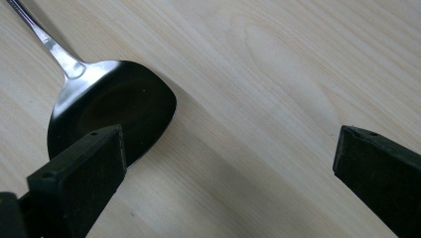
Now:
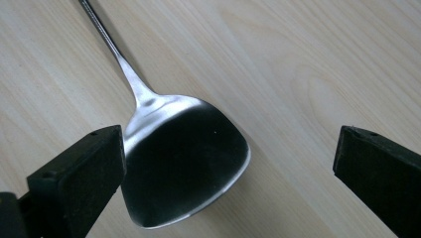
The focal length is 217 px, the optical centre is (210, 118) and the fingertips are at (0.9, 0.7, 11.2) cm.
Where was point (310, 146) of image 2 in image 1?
[254, 95]
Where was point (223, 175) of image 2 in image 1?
[154, 130]
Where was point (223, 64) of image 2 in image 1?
[153, 24]
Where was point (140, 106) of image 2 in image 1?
[68, 77]
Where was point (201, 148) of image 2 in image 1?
[130, 108]
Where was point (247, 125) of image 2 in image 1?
[184, 82]
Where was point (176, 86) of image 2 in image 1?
[105, 52]
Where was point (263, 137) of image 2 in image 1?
[202, 92]
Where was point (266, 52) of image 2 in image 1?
[198, 6]
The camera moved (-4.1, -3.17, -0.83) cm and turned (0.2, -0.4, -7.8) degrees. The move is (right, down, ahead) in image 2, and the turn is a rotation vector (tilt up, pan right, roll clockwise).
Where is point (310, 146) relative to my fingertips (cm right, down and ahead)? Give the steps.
Match in image 1: (254, 95)
Lens distortion: small
Corrected for the turn = (254, 95) rotated by (-0.2, 0.4, 7.8) degrees = (258, 102)
Parallax in x = 258 − 310 = -52 px
Pixels from centre = 258 − 210 = 48 px
Depth = (focal length × move right − pixels from centre × move ahead) / parallax = (217 × (-4.1) − 48 × (-0.83)) / (-52) = (-889.7 − (-39.84)) / (-52) = -849.86 / (-52) = 16.3 cm
Right of the camera = (x − centre x) × depth / focal length = (310 − 210) × 16.3 / 217 = 7.5 cm
Down from the camera = (y − centre y) × depth / focal length = (146 − 118) × 16.3 / 217 = 2.1 cm
Offset = (right, down, depth) − fingertips = (7.5, 2.1, 16.3) − (0.9, 0.7, 11.2) = (6.6, 1.4, 5.1) cm
Would closing now pinch that exact spot? no
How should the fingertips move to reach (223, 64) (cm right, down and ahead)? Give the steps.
Match in image 1: (153, 24)
Lens distortion: small
Corrected for the turn = (153, 24) rotated by (-0.2, 0.4, 7.8) degrees = (168, 18)
Parallax in x = 168 − 223 = -55 px
Pixels from centre = 168 − 210 = -42 px
Depth = (focal length × move right − pixels from centre × move ahead) / parallax = (217 × (-4.1) − (-42) × (-0.83)) / (-55) = (-889.7 − 34.86) / (-55) = -924.56 / (-55) = 16.8 cm
Right of the camera = (x − centre x) × depth / focal length = (223 − 210) × 16.8 / 217 = 1.0 cm
Down from the camera = (y − centre y) × depth / focal length = (64 − 118) × 16.8 / 217 = -4.2 cm
Offset = (right, down, depth) − fingertips = (1.0, -4.2, 16.8) − (0.9, 0.7, 11.2) = (0.1, -4.9, 5.6) cm
Would closing now pinch that exact spot? no
